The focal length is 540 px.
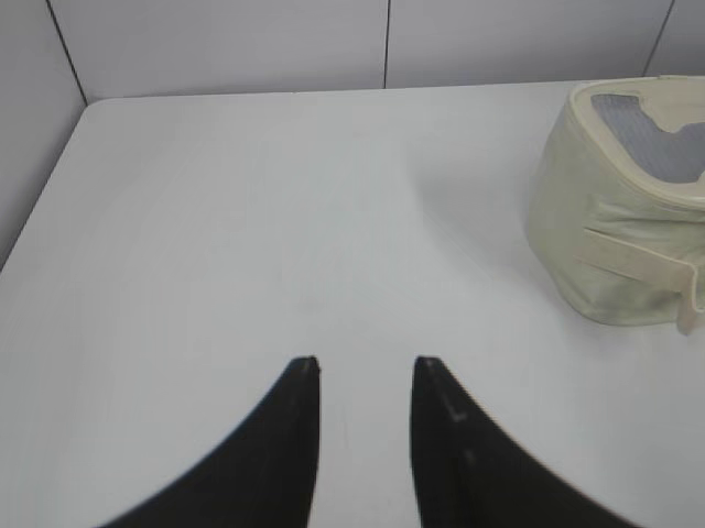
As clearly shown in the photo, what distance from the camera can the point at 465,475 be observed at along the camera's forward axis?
0.07 m

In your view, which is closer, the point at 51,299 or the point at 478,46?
the point at 51,299

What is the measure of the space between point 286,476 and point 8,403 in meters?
0.39

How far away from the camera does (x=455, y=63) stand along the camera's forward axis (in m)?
0.70

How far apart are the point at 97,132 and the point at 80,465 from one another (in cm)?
39.8

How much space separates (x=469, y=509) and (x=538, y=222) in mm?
437

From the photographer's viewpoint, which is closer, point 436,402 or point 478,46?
point 436,402

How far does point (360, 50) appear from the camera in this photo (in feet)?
2.20

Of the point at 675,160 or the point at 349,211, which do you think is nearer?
the point at 675,160

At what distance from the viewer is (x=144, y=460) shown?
35.2 cm

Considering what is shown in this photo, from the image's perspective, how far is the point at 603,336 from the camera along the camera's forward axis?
0.42 meters

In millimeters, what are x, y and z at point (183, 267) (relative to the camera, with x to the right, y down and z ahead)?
(-146, 19, 470)

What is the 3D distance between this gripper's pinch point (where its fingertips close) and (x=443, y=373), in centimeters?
2.3

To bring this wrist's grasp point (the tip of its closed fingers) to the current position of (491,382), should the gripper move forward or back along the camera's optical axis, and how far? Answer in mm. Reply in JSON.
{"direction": "forward", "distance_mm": 274}

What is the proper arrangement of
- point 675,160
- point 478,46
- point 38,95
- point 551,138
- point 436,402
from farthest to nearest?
point 478,46 → point 38,95 → point 551,138 → point 675,160 → point 436,402

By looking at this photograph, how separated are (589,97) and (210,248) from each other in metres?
0.34

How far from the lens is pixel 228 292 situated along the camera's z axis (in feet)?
1.48

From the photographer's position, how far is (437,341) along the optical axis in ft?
1.37

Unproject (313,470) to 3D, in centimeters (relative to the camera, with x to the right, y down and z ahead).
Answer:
(-0.8, 4.5, 10.9)

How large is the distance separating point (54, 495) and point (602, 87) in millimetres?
473

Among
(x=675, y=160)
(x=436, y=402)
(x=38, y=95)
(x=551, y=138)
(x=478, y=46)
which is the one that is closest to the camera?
(x=436, y=402)

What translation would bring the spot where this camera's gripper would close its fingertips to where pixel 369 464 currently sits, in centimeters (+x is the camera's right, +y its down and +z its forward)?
(0.8, 10.6, 23.0)

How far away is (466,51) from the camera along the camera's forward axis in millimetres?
694

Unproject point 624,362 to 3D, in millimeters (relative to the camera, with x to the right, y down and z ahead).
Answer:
(202, 87, 407)

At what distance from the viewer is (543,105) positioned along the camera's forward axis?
2.184ft

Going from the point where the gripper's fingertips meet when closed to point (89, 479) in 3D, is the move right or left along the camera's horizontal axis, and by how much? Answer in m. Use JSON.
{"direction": "left", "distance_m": 0.168}

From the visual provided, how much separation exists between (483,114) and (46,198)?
0.48 metres
